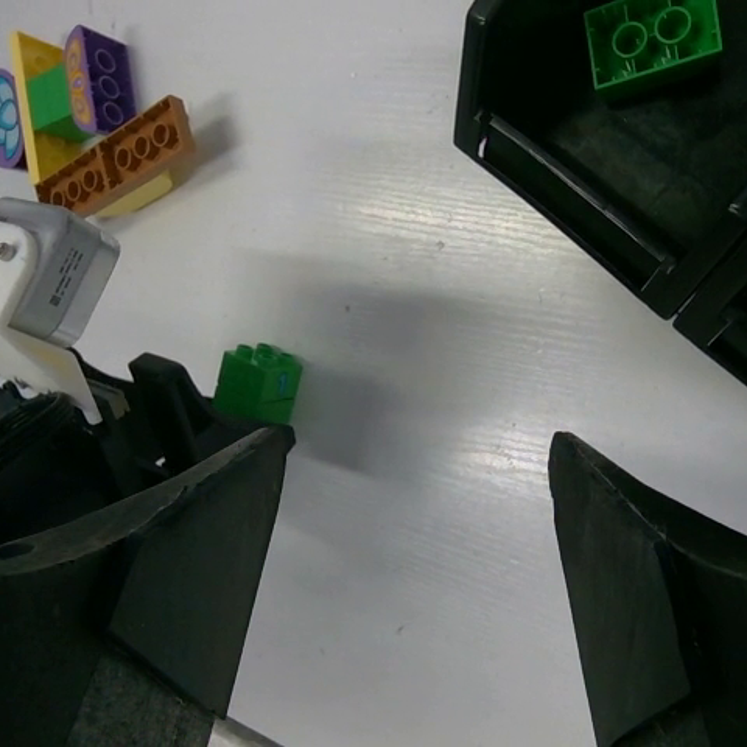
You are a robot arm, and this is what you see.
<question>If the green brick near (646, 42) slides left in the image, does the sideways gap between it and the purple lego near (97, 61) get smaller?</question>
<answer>Yes</answer>
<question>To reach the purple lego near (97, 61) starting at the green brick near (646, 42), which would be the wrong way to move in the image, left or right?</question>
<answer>Right</answer>
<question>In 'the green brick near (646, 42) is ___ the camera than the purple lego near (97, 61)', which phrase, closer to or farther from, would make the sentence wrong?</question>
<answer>Farther from</answer>
